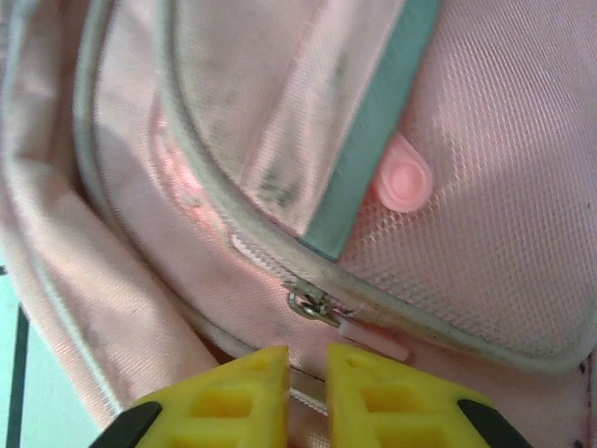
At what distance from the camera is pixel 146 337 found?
95mm

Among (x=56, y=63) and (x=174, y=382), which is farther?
(x=56, y=63)

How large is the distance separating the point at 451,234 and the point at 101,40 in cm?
11.6

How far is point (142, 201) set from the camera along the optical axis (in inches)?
4.18

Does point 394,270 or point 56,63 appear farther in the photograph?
point 56,63

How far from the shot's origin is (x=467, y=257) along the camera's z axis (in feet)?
0.303

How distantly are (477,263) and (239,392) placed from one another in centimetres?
6.5

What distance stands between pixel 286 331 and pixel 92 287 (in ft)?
0.176

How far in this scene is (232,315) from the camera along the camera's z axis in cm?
10.0

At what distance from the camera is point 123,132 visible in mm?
108

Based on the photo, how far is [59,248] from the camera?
10.0cm

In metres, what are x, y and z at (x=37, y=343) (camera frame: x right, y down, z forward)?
(-0.097, 0.043, 0.136)

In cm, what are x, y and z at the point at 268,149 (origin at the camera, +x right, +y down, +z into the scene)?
(-0.7, -1.9, 9.2)

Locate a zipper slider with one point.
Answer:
(308, 306)

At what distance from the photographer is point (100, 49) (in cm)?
11.0

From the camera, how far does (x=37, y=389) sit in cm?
13.0

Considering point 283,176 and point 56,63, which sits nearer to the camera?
point 283,176

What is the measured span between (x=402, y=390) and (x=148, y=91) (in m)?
0.101
